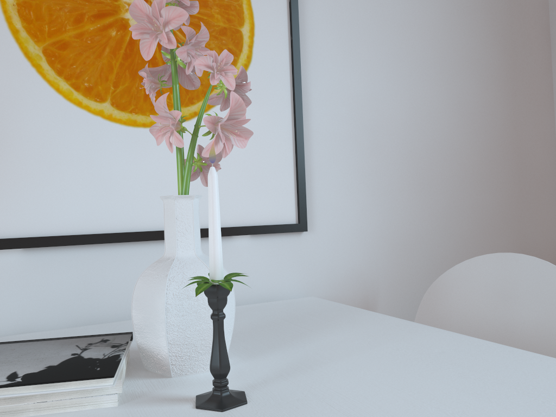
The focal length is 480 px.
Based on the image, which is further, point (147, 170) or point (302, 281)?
point (302, 281)

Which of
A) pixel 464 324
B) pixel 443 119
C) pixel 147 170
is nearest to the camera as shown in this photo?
pixel 147 170

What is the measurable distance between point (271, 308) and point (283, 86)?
0.55 meters

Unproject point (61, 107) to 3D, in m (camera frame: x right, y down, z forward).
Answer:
(-0.41, -0.20, 0.98)

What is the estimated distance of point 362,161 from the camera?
1.32 meters

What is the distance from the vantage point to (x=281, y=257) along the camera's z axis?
3.94 feet

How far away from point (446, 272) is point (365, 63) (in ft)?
1.99

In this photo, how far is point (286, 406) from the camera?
520 mm

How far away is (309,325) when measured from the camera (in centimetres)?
89

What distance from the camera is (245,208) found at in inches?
45.2

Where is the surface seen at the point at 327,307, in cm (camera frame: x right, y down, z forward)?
(14, 23, 105)

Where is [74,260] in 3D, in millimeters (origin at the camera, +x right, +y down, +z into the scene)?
(-388, 117, 987)

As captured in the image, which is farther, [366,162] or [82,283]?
[366,162]

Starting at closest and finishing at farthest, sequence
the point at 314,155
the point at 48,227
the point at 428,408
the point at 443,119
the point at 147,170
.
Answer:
the point at 428,408 < the point at 48,227 < the point at 147,170 < the point at 314,155 < the point at 443,119

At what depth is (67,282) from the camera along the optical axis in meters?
0.98

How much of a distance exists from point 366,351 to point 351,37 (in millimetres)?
911

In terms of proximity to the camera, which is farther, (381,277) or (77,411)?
(381,277)

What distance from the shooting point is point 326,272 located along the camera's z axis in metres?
1.26

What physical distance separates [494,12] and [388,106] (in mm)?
578

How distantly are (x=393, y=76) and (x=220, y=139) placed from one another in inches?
34.7

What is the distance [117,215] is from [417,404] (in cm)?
72

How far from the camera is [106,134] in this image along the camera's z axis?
1.02 metres

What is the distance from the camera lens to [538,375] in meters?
0.59
